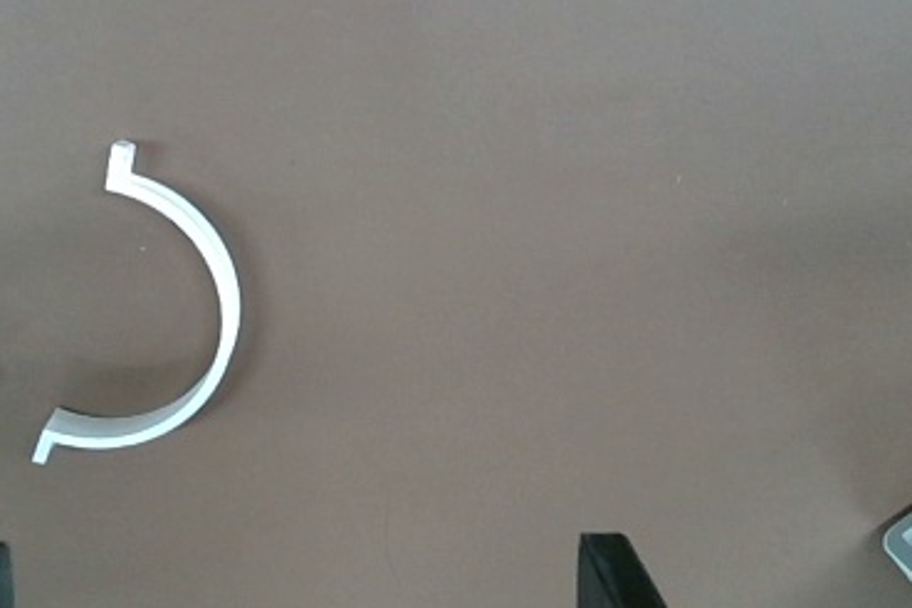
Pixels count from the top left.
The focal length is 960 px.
To bring the tool in line with the white curved plastic clip, nudge it left.
Along the gripper's pointing direction, the white curved plastic clip lies ahead of the fingertips by 380 mm.
